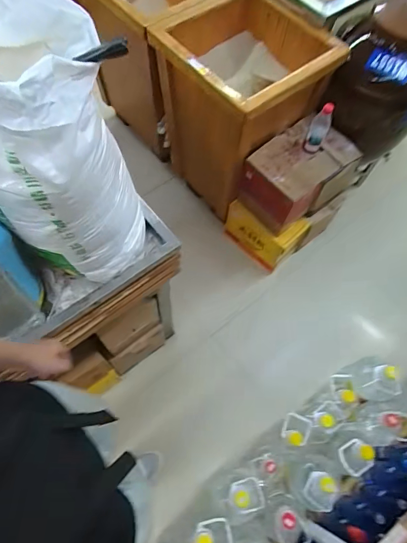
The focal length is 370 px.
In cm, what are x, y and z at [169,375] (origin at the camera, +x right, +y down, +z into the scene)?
(-14.6, 44.4, 157.5)

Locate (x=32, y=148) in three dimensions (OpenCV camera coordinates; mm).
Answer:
(-240, -172, 515)

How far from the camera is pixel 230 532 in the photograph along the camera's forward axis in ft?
3.505

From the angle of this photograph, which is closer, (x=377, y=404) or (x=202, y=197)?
(x=377, y=404)

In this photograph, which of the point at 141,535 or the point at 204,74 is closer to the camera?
the point at 141,535

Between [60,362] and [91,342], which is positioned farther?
[91,342]

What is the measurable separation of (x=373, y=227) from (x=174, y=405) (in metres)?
1.488

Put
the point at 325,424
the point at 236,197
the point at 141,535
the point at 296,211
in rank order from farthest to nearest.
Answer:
the point at 236,197, the point at 296,211, the point at 325,424, the point at 141,535

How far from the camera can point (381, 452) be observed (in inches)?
51.36

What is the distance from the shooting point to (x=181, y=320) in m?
1.684

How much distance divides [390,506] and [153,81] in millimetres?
1677

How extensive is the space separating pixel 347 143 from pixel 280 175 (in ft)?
1.136

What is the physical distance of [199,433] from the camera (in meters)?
1.432

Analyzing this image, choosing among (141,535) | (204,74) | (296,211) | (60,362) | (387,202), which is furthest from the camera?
(387,202)

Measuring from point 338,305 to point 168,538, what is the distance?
1372mm

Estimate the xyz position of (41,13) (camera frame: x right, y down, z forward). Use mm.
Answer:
(-254, -405, 578)

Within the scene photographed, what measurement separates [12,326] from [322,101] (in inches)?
53.17

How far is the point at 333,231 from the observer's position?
82.99 inches

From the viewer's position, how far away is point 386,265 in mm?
2069

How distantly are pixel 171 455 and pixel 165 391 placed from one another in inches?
9.82

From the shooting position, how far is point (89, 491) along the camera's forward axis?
0.484m

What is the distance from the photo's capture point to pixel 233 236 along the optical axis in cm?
176.2

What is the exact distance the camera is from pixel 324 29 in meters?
1.381
